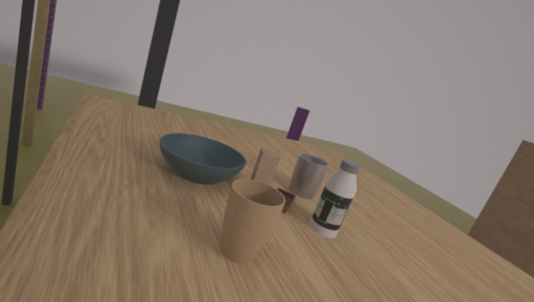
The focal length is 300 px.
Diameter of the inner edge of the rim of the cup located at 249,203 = 2.5 inches
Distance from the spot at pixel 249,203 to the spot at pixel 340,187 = 7.9 inches
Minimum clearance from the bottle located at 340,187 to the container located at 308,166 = 3.3 inches
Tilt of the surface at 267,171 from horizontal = 90 deg
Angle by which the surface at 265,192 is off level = 89 deg
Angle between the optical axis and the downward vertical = 75 deg
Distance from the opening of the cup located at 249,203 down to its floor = 3.4 inches
